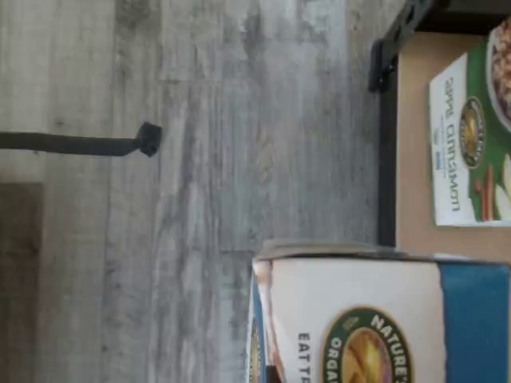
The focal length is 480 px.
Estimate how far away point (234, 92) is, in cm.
50.9
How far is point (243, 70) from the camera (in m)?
0.511
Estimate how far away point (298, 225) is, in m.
0.496
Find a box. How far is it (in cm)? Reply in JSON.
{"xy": [471, 93], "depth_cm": 33.8}
